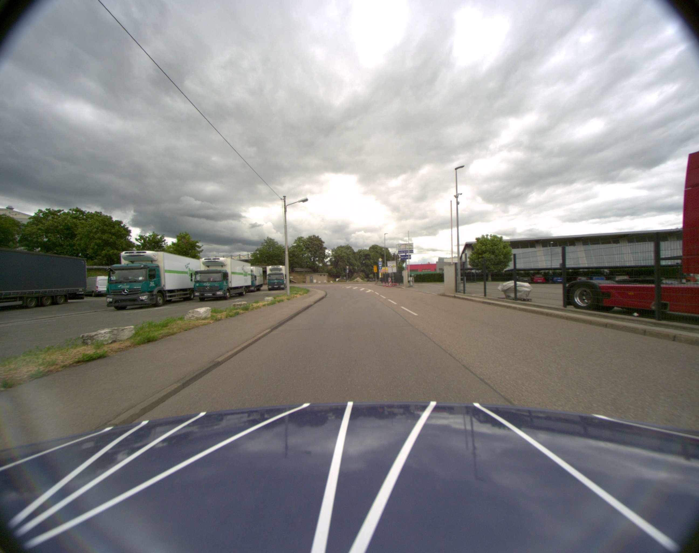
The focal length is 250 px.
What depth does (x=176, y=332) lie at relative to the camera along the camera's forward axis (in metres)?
7.26

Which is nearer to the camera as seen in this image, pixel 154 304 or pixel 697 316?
pixel 697 316

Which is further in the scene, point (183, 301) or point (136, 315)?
point (183, 301)

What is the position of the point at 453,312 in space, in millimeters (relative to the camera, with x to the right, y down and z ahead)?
(4402, 1426, 10529)

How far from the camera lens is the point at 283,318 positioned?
10423mm

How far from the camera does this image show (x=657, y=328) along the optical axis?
224 inches

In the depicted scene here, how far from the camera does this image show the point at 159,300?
17.3m

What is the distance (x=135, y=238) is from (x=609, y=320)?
71144 mm

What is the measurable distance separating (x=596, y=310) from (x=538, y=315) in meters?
1.49

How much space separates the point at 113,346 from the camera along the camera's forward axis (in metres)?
5.67

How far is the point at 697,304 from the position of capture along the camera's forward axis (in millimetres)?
5345

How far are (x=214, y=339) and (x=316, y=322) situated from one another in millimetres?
3872

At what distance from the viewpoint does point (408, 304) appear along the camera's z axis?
559 inches

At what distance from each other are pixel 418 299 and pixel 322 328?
976 cm

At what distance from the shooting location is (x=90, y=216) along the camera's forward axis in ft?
154

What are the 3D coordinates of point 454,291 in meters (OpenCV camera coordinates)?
(7.26, 0.82, 17.12)

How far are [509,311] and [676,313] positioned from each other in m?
4.55

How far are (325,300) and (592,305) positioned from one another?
51.0 ft

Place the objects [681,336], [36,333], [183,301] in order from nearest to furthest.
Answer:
[681,336], [36,333], [183,301]

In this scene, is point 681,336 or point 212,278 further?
point 212,278

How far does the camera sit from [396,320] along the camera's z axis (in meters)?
9.28

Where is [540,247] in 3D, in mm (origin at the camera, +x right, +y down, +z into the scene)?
(43900, -7260, 56845)

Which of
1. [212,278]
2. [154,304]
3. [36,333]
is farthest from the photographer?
[212,278]
